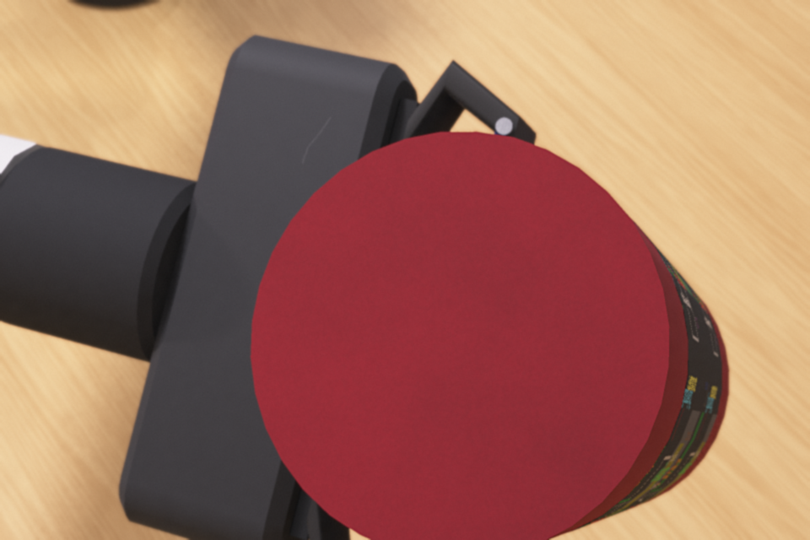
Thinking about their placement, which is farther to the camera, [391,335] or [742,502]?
[742,502]

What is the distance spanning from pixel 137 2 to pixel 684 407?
658mm

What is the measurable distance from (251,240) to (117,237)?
3.7cm

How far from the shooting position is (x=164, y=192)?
0.445 m

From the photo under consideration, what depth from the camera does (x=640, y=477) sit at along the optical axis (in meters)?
0.307

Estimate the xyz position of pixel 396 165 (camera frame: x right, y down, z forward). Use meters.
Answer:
(-0.001, -0.019, 0.289)

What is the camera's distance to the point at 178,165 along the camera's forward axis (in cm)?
84.1

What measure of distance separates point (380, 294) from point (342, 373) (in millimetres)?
16

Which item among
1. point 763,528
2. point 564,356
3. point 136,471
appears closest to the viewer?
point 564,356

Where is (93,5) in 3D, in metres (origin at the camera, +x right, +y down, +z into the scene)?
(-0.179, -0.152, 0.920)

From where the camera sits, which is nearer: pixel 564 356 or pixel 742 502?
pixel 564 356

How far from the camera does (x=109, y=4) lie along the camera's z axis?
0.913 m

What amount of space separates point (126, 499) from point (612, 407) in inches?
8.01

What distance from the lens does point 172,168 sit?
2.755ft

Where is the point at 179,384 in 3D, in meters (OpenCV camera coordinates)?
(-0.062, 0.031, 0.438)

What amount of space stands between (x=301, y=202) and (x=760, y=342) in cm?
39.0

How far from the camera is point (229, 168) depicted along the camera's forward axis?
1.446 ft

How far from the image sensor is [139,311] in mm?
437

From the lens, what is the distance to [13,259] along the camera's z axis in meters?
0.445

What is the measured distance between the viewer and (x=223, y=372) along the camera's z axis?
435 mm

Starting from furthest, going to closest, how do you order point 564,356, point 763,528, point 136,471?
1. point 763,528
2. point 136,471
3. point 564,356

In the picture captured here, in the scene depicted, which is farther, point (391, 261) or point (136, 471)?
point (136, 471)
